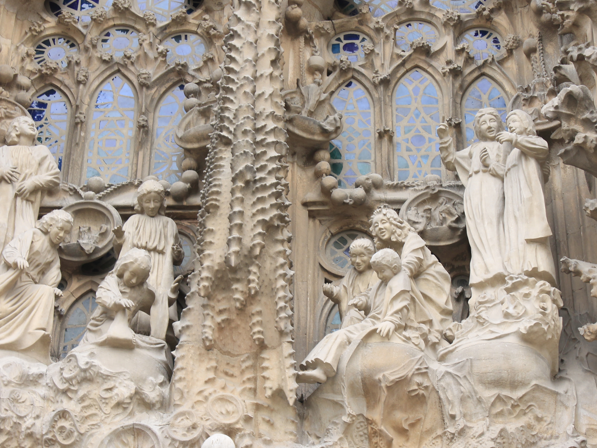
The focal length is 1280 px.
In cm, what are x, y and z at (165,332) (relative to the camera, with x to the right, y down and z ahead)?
(-95, 77, 910)

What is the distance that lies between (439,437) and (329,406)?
769 millimetres

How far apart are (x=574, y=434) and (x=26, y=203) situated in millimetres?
4328

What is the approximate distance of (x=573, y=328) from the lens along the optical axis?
29.9 ft

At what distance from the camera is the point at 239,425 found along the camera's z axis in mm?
8426

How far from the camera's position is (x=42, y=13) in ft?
37.5

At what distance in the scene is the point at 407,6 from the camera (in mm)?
11459

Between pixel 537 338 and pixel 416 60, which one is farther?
pixel 416 60

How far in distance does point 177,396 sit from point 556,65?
3.82 metres

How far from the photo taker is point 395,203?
1015 cm

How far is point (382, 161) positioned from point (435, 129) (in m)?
0.59

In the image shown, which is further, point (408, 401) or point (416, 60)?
point (416, 60)

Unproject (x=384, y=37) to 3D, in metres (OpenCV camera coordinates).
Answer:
(0.76, -1.65, 11.32)

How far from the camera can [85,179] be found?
10642mm

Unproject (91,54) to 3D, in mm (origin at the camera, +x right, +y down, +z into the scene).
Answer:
(-1829, -1498, 11301)

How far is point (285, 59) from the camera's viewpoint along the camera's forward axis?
35.1 ft

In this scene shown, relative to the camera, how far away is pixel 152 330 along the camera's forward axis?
358 inches

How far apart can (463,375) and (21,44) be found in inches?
205

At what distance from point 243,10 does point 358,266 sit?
2.17 meters

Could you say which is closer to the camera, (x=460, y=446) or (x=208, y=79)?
(x=460, y=446)

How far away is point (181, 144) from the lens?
10135mm
